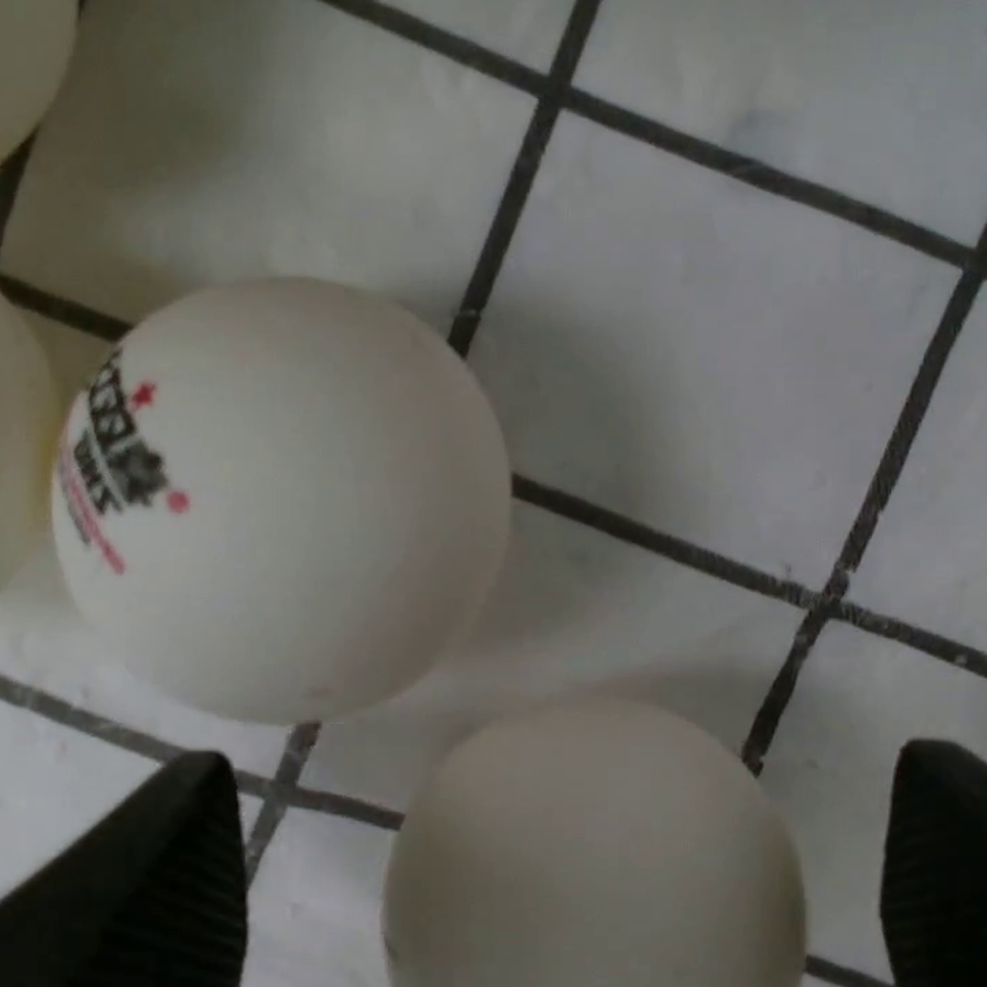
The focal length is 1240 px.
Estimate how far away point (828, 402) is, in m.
0.13
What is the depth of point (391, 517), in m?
0.10
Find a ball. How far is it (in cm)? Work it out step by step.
Pixel: (281, 484)
Opposite edges: (55, 501), (507, 501)
Size in pixels = 507 − 55 = 452 px
Actual size ≈ 3.7 cm
Distance from the camera = focal length × actual size / size in pixels = 1240 × 3.7 / 452 = 10.2 cm
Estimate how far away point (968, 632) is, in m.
0.14
